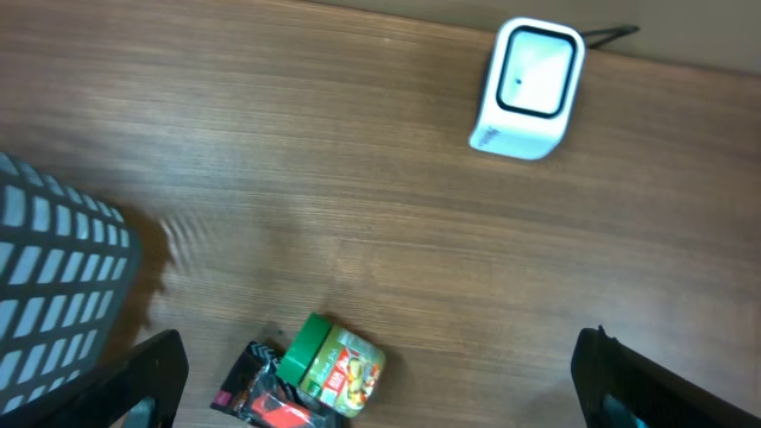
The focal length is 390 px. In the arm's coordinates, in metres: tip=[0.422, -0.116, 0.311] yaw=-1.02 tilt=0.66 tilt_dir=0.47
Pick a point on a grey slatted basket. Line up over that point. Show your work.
Grey slatted basket: at (69, 245)
Where the gripper would land: (360, 308)
Error right in the picture ≈ -0.212 m
Error up in the picture ≈ 0.045 m
Picture right, in the arm's axes = (cos(yaw), sin(yaw)) = (cos(-1.02), sin(-1.02)) = (0.523, -0.852)
Picture up, in the arm's axes = (-sin(yaw), cos(yaw)) = (0.852, 0.523)
Move = error right × picture right + error up × picture up = -0.212 × (0.523, -0.852) + 0.045 × (0.852, 0.523) = (-0.073, 0.204) m
Target = tip + move = (0.422, -0.116) + (-0.073, 0.204) = (0.349, 0.088) m
Distance to move = √((-0.073)² + 0.204²) = 0.217 m
Lined up before the move (within 0.02 m)? 0.217 ≥ 0.02, so no
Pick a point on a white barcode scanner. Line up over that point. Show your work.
White barcode scanner: at (538, 57)
Where the gripper would land: (360, 308)
Error right in the picture ≈ 0.172 m
Error up in the picture ≈ 0.249 m
Picture right, in the arm's axes = (cos(yaw), sin(yaw)) = (cos(-1.02), sin(-1.02)) = (0.523, -0.852)
Picture up, in the arm's axes = (-sin(yaw), cos(yaw)) = (0.852, 0.523)
Move = error right × picture right + error up × picture up = 0.172 × (0.523, -0.852) + 0.249 × (0.852, 0.523) = (0.302, -0.016) m
Target = tip + move = (0.422, -0.116) + (0.302, -0.016) = (0.724, -0.132) m
Distance to move = √(0.302² + (-0.016)²) = 0.302 m
Lined up before the move (within 0.02 m)? 0.302 ≥ 0.02, so no
